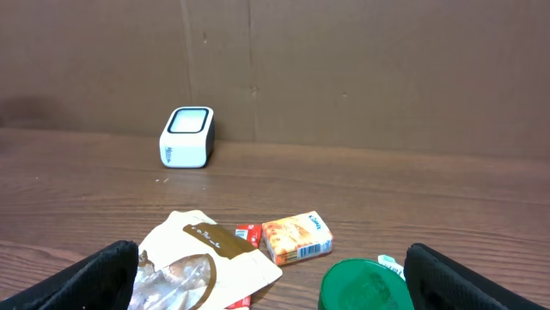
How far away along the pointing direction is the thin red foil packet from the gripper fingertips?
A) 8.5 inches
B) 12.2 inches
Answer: A)
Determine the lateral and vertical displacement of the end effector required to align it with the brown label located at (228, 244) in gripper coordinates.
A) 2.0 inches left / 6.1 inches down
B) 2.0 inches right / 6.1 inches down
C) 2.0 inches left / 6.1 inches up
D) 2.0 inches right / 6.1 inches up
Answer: A)
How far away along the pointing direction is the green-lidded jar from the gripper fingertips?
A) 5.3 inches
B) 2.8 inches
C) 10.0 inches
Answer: B)
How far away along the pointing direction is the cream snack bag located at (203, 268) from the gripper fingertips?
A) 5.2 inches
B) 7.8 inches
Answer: A)
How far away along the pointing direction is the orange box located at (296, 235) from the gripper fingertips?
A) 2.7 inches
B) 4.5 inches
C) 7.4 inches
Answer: C)
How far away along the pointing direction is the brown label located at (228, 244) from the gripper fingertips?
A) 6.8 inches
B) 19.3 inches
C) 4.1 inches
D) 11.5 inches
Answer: A)
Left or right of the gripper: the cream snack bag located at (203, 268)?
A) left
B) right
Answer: A)
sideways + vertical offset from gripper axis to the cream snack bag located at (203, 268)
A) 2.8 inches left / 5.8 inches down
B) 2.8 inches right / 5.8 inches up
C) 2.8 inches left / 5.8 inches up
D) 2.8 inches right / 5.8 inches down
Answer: A)
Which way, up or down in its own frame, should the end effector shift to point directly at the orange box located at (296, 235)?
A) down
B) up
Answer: A)
